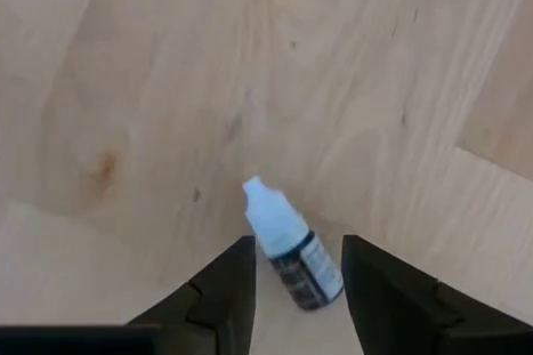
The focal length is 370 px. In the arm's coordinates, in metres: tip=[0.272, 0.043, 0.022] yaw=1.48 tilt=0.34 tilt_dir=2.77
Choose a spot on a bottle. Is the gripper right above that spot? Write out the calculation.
Bottle: at (297, 253)
Where the gripper would land: (290, 241)
Gap right in the image: about 0.001 m
Gap up in the image: about -0.004 m
Image right, in the arm's axes = (cos(yaw), sin(yaw)) = (cos(1.48), sin(1.48)) = (0.091, 0.996)
Image up, in the arm's axes = (-sin(yaw), cos(yaw)) = (-0.996, 0.091)
Move = gap right * image right + gap up * image up = 0.001 * (0.091, 0.996) + (-0.004) * (-0.996, 0.091) = (0.004, 0.001) m
Target = tip + move = (0.272, 0.043) + (0.004, 0.001) = (0.276, 0.044) m
Length of the move = sqrt(0.004^2 + 0.001^2) = 0.004 m
Lined up (within 0.02 m)? 0.004 < 0.02, so yes
